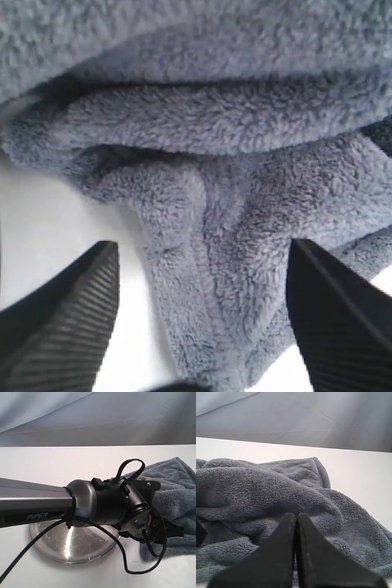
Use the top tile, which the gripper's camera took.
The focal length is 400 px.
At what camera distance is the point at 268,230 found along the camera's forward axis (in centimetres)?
14.5

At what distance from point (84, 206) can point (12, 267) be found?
31 mm

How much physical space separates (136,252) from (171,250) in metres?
0.014

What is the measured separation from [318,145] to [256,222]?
0.123 feet

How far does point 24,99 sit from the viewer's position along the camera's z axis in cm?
12.6

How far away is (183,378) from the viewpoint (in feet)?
0.494

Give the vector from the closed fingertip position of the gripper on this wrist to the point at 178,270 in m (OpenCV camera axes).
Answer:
(-0.010, 0.001, 0.030)

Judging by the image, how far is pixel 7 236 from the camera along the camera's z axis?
142mm

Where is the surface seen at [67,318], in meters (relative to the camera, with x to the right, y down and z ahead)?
(-0.024, 0.023, 0.078)

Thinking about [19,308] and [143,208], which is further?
[143,208]

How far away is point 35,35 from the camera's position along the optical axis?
81 mm

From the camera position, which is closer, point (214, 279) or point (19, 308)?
point (19, 308)

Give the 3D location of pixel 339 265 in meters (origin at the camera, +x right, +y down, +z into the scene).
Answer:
(0.035, 0.017, 0.098)

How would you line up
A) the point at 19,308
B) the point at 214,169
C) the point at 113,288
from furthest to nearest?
the point at 214,169, the point at 113,288, the point at 19,308

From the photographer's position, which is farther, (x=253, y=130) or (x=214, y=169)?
(x=214, y=169)

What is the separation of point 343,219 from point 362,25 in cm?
7.3

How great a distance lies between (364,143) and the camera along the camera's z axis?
0.150 metres

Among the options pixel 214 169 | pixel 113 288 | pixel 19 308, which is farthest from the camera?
pixel 214 169

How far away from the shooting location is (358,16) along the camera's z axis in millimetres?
88

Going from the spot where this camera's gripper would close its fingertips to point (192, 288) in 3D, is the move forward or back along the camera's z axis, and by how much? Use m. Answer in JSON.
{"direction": "forward", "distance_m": 0.029}

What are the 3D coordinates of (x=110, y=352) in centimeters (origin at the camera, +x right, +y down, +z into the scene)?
(-3.1, 5.6, 14.9)

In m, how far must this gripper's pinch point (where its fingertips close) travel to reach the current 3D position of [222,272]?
0.029

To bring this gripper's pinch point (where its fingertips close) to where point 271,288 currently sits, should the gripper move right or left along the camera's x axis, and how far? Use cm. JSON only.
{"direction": "right", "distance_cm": 2.4}

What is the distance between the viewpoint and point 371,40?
9.1 centimetres

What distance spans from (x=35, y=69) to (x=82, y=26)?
0.015m

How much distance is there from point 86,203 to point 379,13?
0.361 feet

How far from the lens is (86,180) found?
0.139 meters
